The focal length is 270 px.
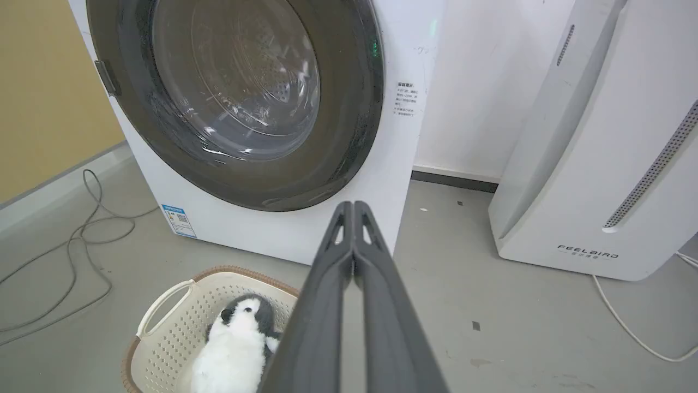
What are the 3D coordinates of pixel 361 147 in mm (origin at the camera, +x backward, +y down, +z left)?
(-398, -70, -19)

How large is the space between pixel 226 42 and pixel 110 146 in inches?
38.00

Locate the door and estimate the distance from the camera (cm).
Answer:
(349, 109), 37.7 cm

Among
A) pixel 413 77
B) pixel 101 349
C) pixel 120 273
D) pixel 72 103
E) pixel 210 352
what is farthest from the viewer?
pixel 72 103

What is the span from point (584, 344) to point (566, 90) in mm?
549

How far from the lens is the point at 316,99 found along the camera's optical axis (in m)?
0.45

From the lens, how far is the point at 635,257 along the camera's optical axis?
0.63 metres

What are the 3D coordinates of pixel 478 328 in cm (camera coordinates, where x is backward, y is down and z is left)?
(-60.2, 30.3, -29.4)

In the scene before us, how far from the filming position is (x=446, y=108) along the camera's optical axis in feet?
2.82

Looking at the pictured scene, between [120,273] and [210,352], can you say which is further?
[120,273]

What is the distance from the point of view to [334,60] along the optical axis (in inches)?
13.73

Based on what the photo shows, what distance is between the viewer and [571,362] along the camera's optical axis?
0.54 metres

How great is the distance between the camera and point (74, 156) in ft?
3.05

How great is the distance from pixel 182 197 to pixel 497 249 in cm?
86.2

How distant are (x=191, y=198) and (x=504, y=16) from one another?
0.91 m

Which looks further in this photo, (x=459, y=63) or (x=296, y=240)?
(x=459, y=63)

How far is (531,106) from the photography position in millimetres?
790

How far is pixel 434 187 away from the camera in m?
1.03
